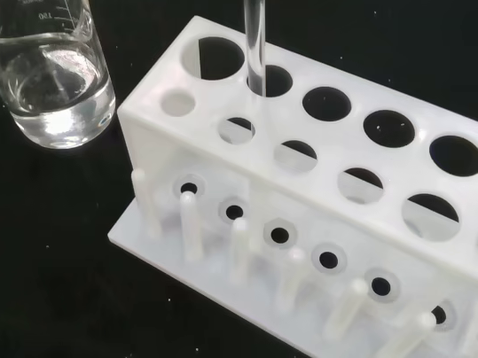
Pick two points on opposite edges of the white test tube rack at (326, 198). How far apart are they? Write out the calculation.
Real span ≈ 13.2 cm
Opposite edges: (262, 328), (356, 76)
Span in the image = √((356 − 262)² + (328 − 76)²) = 269 px
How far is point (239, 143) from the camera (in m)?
0.244
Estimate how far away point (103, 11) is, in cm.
41.1
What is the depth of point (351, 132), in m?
0.232
